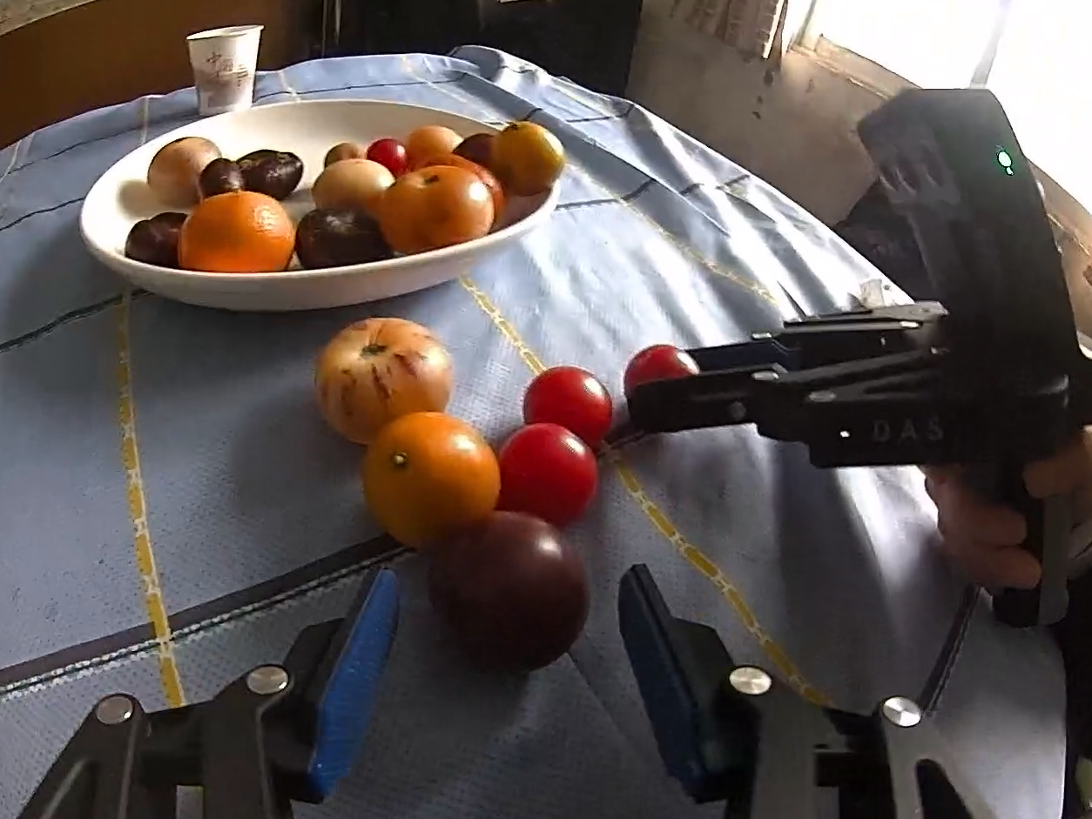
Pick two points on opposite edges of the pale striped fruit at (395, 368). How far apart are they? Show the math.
True size ≈ 4.3 cm
Edge pixels: (317, 402), (444, 347)
Apparent size = √((444 - 317)² + (402 - 347)²) = 138 px
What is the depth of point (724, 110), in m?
1.281
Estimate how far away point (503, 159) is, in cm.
23.1
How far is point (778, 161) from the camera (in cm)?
124.0
